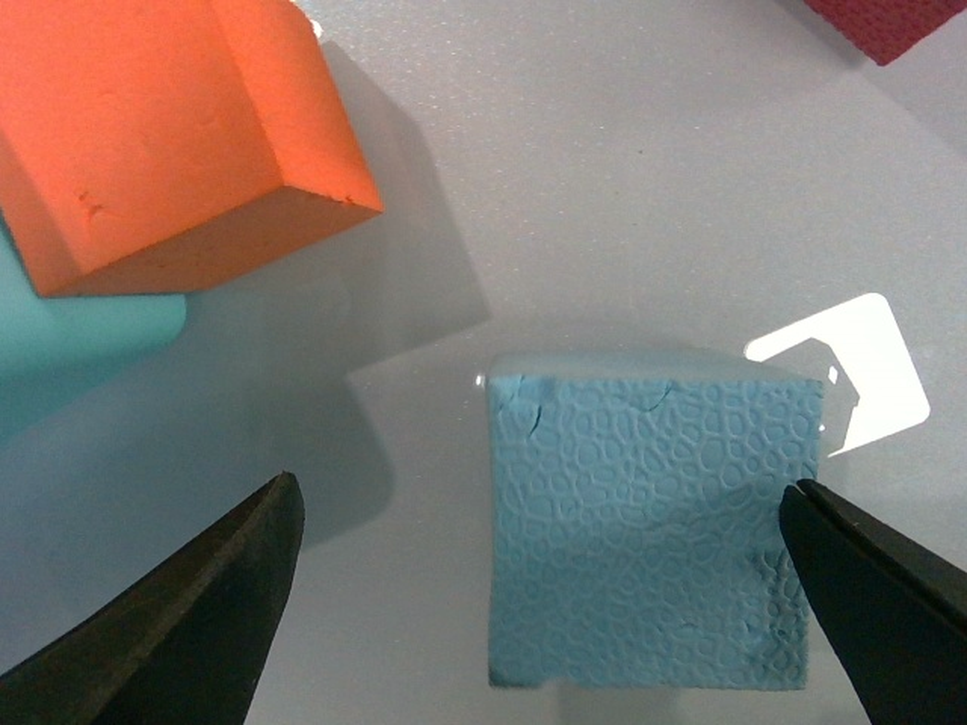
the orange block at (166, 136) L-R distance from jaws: 2.7 inches to the left
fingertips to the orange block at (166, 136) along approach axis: 1.7 inches
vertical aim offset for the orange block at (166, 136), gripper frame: 2.0 inches up
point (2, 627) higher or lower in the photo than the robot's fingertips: lower
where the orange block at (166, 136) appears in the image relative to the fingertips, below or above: above
